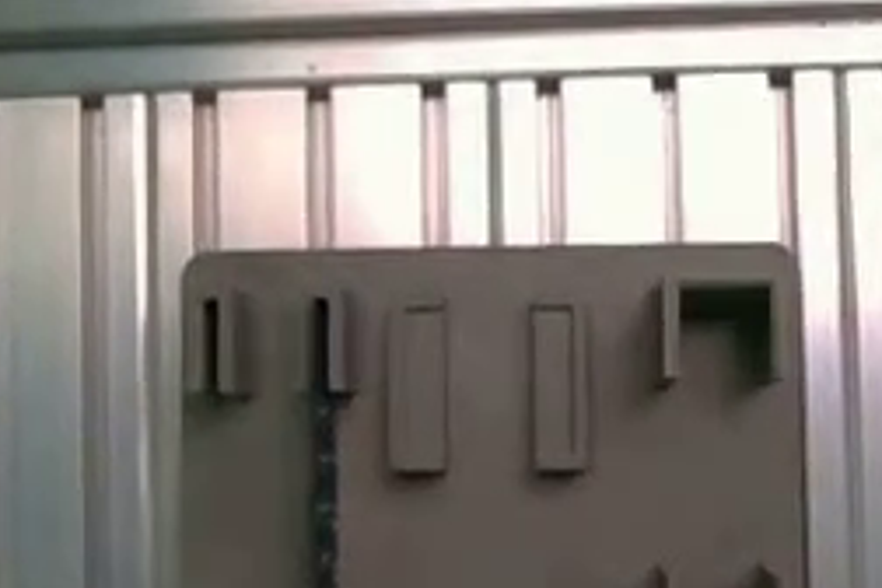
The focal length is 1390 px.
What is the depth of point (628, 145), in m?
0.472
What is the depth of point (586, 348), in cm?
45.5
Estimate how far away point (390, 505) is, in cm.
46.0
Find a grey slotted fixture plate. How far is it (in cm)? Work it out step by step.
Position in the image: (565, 418)
Edge pixels: (182, 578), (802, 568)
Size in the image = √((802 - 182)² + (578 - 568)²) = 620 px
True size ≈ 20.6 cm
Depth = focal length · true size / size in the image = 1390 · 20.6 / 620 = 46.2 cm
